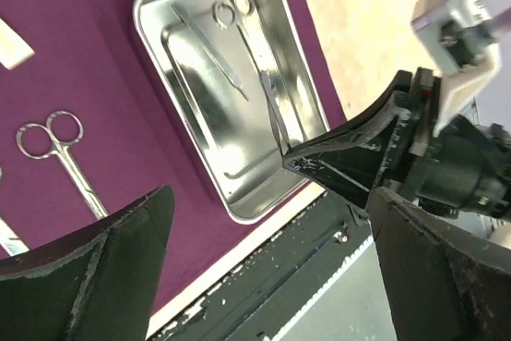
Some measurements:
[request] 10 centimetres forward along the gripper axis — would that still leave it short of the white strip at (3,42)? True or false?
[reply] True
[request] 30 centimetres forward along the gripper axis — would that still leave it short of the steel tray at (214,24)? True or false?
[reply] False
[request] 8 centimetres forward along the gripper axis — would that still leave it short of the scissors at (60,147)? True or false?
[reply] True
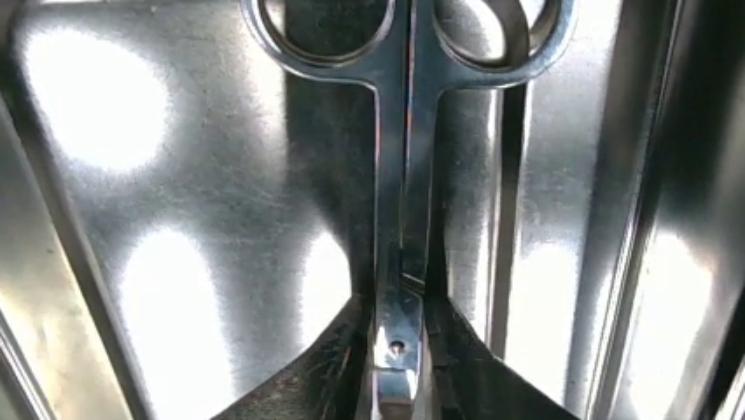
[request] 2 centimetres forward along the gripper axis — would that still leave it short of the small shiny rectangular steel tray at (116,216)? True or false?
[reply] False
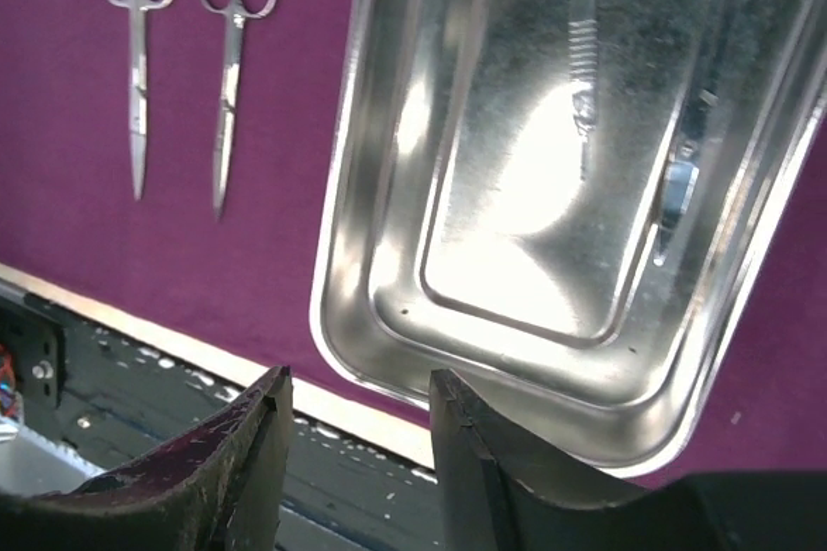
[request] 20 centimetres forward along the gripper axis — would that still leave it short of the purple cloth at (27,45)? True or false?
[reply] True
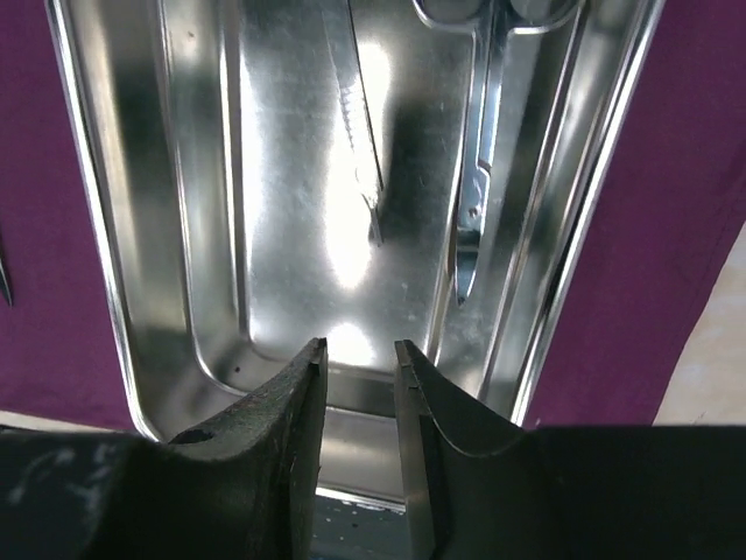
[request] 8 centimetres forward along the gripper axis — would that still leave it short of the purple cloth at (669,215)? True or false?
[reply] False
